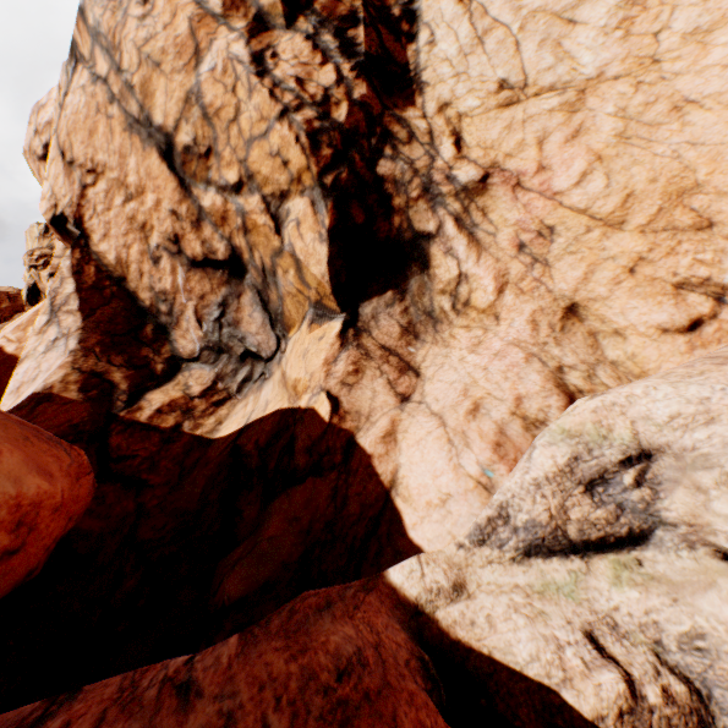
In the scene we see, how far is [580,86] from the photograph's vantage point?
35.0ft

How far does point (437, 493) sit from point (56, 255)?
77.0 feet

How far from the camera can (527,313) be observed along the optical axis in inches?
359

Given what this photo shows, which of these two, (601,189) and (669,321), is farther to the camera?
(601,189)

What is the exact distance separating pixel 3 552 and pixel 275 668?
170 inches

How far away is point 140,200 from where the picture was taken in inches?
553

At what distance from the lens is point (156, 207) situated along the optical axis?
13.8 m

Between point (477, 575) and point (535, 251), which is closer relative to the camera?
point (477, 575)

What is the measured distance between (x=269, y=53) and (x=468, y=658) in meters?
14.8

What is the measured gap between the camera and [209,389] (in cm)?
1400

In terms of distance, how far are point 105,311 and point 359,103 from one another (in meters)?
11.4

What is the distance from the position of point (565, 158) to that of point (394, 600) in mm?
10619

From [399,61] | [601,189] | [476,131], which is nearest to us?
[601,189]

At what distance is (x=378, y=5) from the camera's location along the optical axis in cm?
1249

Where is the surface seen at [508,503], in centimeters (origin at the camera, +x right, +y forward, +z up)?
(199, 550, -193)

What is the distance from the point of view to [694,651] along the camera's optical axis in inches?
171

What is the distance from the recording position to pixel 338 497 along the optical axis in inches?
302

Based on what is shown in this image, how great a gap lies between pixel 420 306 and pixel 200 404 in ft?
26.8

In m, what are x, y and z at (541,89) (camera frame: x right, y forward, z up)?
(4.99, 11.00, 7.73)

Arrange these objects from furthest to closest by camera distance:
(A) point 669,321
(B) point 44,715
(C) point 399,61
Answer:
(C) point 399,61 → (A) point 669,321 → (B) point 44,715

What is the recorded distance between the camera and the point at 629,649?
449 centimetres

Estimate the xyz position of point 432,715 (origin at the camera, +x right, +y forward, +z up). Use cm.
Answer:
(61, 359, -315)

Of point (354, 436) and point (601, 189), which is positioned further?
point (601, 189)
